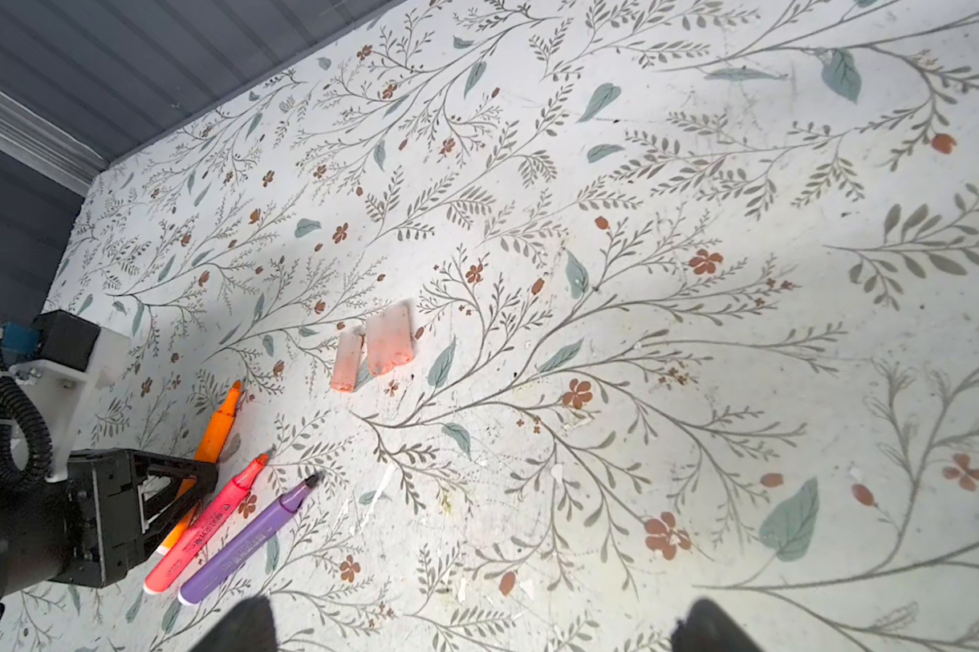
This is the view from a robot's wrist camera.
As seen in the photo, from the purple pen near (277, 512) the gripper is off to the right.
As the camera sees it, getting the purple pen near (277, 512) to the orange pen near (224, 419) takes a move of 6.4 cm to the left, 4.4 cm up and 6.5 cm forward.
